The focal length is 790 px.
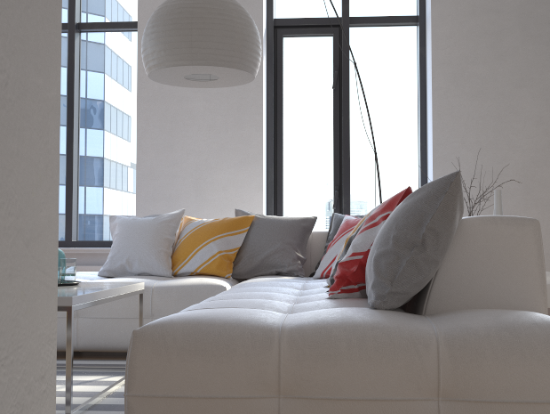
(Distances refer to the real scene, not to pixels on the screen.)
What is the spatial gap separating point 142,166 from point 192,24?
2.66 meters

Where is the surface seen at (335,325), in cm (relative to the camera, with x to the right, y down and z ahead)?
(16, 32, 212)

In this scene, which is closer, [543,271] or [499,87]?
[543,271]

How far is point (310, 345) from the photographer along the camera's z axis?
2.07m

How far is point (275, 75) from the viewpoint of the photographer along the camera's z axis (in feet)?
21.6

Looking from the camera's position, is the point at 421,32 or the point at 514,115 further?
the point at 421,32

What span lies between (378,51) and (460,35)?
0.76m

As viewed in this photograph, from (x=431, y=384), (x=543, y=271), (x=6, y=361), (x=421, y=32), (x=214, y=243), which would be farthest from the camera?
(x=421, y=32)

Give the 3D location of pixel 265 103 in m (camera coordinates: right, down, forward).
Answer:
(-0.08, -0.83, 6.34)

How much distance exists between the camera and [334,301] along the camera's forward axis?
2717 millimetres

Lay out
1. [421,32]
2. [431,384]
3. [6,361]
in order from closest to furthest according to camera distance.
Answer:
[6,361] → [431,384] → [421,32]

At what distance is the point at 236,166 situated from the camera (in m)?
6.13

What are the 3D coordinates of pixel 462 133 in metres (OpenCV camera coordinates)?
(1.43, -0.56, 6.01)

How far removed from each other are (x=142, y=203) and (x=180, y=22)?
2702 millimetres

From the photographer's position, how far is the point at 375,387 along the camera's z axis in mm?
2039

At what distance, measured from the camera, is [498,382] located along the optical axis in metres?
2.01

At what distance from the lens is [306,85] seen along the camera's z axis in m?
6.58

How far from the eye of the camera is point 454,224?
7.92 feet

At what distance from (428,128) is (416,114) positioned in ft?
0.98

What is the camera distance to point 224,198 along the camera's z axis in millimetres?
6120

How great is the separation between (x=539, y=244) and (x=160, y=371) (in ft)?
4.20

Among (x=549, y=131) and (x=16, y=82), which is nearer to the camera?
(x=16, y=82)

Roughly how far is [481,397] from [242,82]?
243 cm
